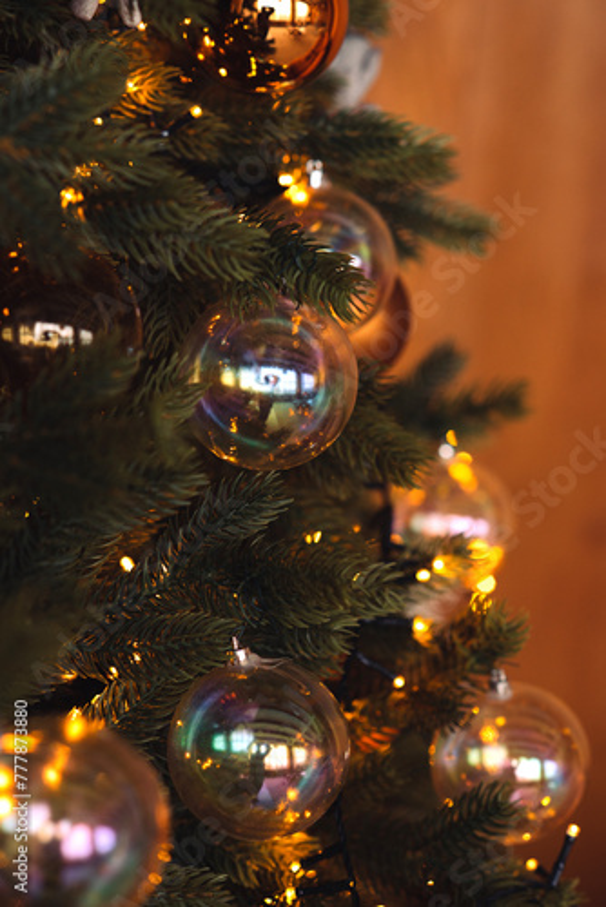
Of pixel (37, 111) and pixel (227, 55), is the latter farther from the camera?

Yes

What is the distance between the camera and the iridescent glass ornament ball seen at (258, 748) in mm? No need to be exact. Reply in plain English.

The iridescent glass ornament ball seen at (258, 748) appears at a camera distance of 592 millimeters.

distance from camera to pixel (294, 708) in mm? No need to be exact. Reply in plain English.

Seen from the camera, pixel (294, 708) lies at a depth of 599 millimeters.

What is the distance between the iridescent glass ornament ball seen at (258, 748) and pixel (37, 111), measured point to point in mm? No need to be exact. Reply in plain English.

The distance of the iridescent glass ornament ball seen at (258, 748) from pixel (37, 111) is about 286 millimeters.

Where along the depth axis is pixel (291, 742), counting from the camera in mm? No need to be exact. Reply in plain English.

Pixel (291, 742) sits 593 millimeters from the camera.

